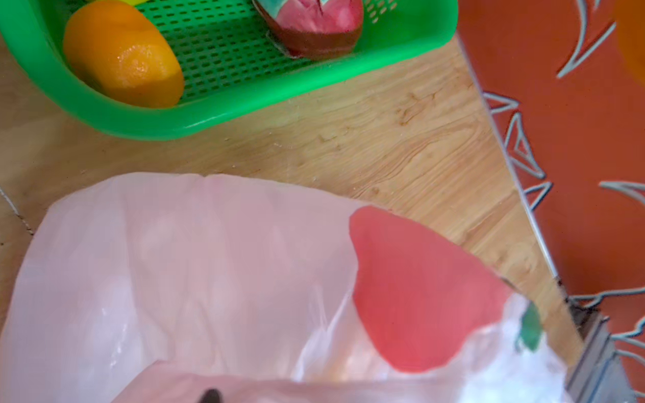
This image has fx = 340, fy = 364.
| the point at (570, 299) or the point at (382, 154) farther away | The point at (570, 299). |
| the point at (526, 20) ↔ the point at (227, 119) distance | 0.532 m. |
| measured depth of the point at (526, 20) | 0.548 m. |
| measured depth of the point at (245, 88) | 0.209 m. |
